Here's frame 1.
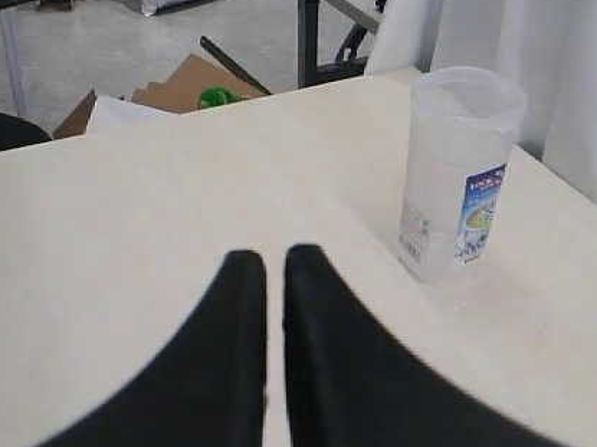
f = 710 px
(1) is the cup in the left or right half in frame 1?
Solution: Right.
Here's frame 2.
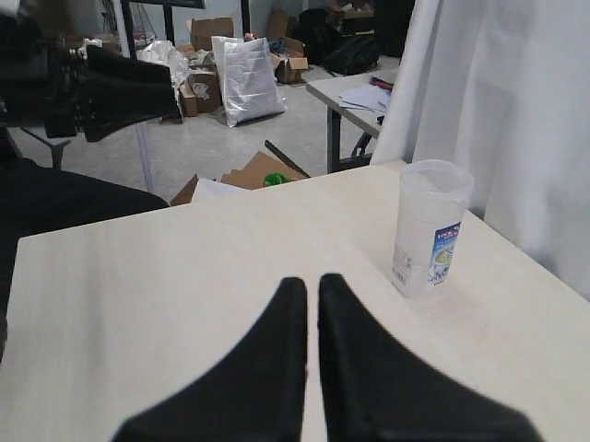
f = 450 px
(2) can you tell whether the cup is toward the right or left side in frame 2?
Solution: Right.
